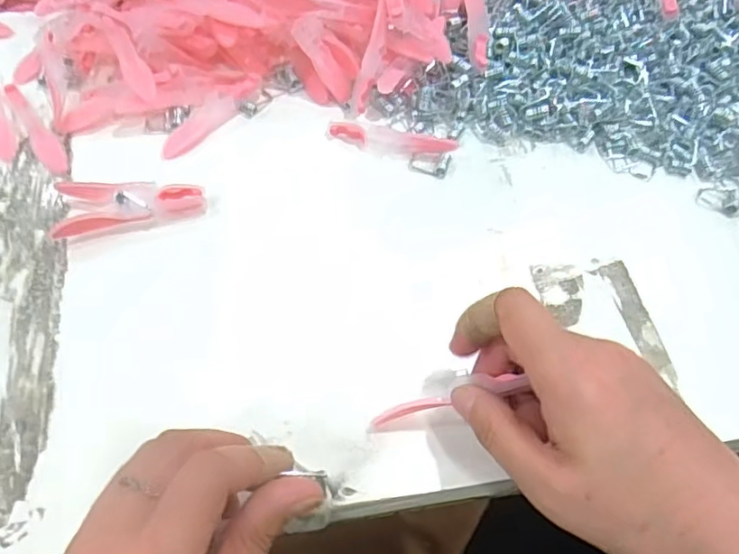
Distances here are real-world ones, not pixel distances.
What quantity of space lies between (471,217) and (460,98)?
8.6cm

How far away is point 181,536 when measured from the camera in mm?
184

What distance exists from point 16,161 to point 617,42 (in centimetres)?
38.9

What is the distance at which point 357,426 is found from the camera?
0.892ft

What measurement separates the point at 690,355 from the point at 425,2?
0.919ft

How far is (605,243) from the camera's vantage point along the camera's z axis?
33.6 cm

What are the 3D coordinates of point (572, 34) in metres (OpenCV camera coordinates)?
(0.137, -0.163, 0.396)

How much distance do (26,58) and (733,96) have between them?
470 mm

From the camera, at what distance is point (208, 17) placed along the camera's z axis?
1.186ft

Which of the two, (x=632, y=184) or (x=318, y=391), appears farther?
(x=632, y=184)

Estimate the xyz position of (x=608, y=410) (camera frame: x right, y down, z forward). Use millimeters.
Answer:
(83, 46, 203)

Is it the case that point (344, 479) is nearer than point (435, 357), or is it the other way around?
point (344, 479)

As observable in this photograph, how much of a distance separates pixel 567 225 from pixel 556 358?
149 mm

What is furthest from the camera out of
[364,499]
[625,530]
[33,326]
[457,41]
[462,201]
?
[457,41]

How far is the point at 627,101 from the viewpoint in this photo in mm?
378

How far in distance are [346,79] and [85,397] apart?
239 mm

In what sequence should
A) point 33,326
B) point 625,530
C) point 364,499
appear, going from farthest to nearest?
1. point 33,326
2. point 364,499
3. point 625,530

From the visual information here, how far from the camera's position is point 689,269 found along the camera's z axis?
0.332 meters

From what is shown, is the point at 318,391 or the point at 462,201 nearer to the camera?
the point at 318,391

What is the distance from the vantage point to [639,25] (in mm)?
409

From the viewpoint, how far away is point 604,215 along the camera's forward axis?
346 millimetres

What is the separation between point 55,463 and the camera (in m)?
0.257

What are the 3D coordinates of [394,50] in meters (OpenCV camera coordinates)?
(0.017, -0.148, 0.384)
